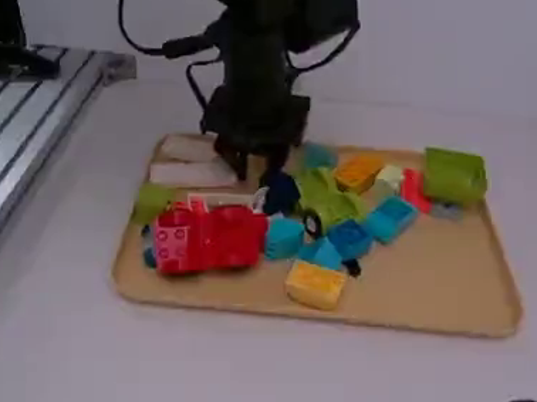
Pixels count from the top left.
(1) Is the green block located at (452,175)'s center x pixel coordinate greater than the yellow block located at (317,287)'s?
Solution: yes
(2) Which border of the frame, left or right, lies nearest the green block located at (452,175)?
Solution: right
